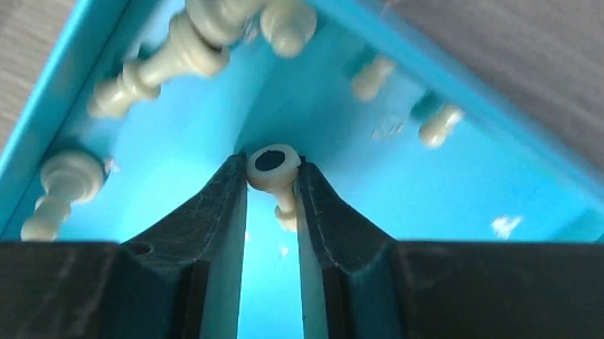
The side of the gripper that the blue tray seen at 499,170 is on is the right.
The left/right gap between the gripper fingers and the off-white pawn seen at 435,130 measures 0.049 m to the right.
To be in line with the white pawn seen at 71,175, the fingertips should slide 0.064 m to the left.
